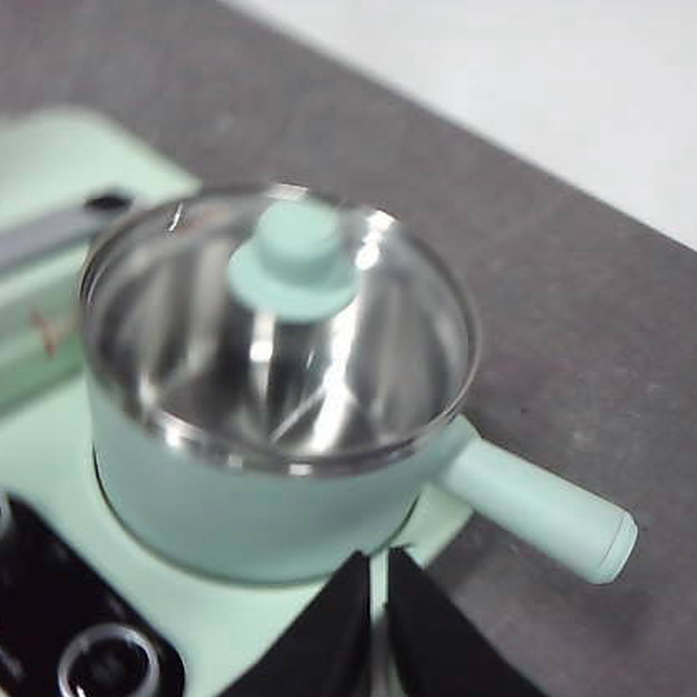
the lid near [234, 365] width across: 154 mm.
